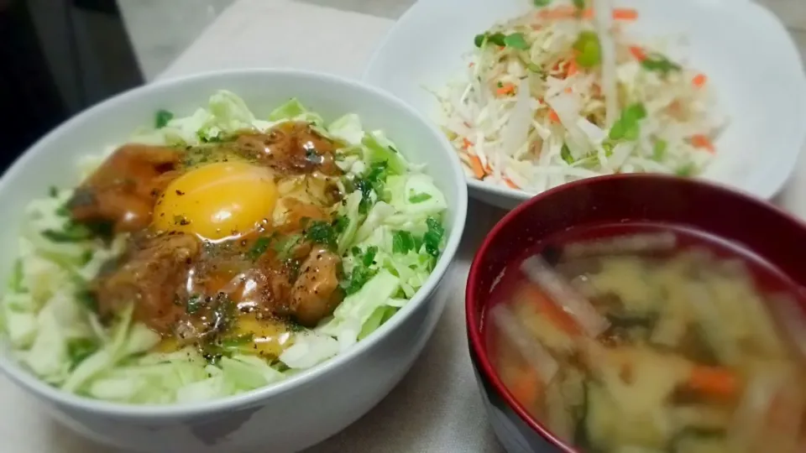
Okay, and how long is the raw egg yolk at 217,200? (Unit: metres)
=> 0.039 m
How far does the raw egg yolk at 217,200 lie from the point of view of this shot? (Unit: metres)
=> 0.354 m
